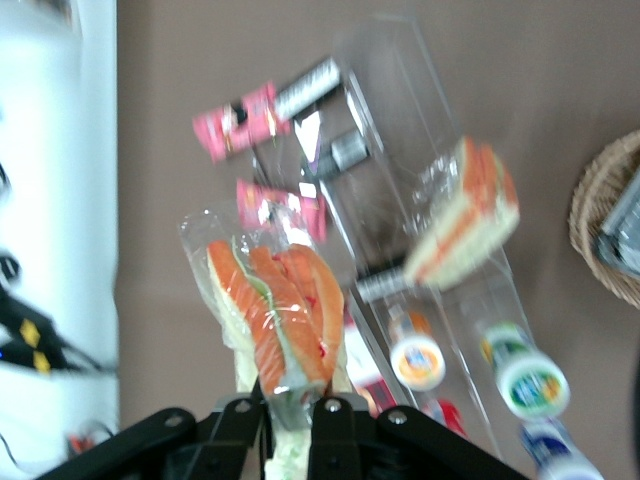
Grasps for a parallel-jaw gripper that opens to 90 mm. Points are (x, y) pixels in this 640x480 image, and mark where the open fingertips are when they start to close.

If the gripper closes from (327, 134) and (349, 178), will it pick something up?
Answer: Yes

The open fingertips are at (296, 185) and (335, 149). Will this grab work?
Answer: No

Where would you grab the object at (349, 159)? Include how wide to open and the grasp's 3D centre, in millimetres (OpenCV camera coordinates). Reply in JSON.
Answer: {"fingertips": [[326, 134], [349, 178]], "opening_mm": 54, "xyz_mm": [15, -93, 427]}

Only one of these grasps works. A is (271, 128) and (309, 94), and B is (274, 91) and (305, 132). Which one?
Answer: B

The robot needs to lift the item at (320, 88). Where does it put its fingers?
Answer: [[298, 70], [328, 114]]

